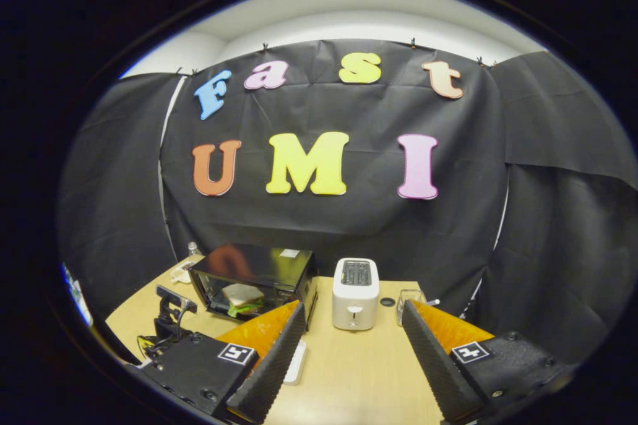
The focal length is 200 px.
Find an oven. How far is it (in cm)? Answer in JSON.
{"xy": [254, 284], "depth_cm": 41.6}
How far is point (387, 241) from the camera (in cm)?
82.6
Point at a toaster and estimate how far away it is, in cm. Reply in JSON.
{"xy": [354, 302], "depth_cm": 45.4}
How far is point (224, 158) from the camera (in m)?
0.77
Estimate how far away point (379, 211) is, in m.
0.80
